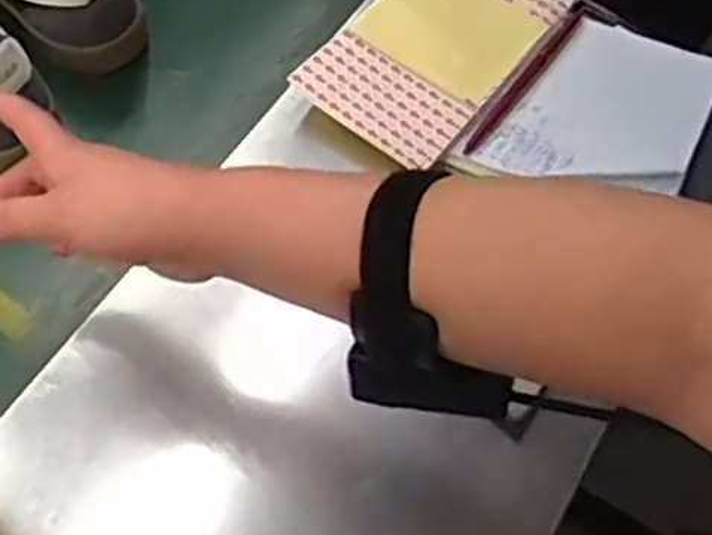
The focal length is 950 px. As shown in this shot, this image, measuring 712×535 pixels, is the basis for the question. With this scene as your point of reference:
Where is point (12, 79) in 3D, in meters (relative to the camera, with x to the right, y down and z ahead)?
(-0.203, -0.111, 0.544)

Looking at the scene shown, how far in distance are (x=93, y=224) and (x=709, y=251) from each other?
248 mm

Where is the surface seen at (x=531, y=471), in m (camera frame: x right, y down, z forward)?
(0.090, 0.105, 0.515)

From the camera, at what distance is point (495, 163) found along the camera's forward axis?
23.08 inches

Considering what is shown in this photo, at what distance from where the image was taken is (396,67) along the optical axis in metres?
0.60

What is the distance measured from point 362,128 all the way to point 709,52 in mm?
237

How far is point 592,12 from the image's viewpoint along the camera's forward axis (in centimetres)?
64.1

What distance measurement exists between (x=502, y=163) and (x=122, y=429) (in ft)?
0.90

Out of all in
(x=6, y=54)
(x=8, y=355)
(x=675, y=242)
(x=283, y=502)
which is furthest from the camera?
(x=8, y=355)

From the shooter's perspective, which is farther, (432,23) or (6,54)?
(432,23)

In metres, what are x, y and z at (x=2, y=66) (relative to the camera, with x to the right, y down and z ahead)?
(-0.208, -0.118, 0.538)

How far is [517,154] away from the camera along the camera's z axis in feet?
1.93

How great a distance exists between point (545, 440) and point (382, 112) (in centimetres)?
21.5

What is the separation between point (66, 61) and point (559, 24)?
339 millimetres

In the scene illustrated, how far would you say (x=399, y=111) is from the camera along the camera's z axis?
1.922 feet

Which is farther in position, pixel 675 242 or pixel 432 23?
pixel 432 23

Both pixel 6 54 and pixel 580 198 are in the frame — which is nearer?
pixel 580 198

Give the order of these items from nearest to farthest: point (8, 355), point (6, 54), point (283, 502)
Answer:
1. point (283, 502)
2. point (6, 54)
3. point (8, 355)

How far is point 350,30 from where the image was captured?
2.000 ft

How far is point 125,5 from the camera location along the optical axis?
0.62 m

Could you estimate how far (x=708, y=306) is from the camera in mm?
323

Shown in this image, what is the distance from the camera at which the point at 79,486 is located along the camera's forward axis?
0.48 metres
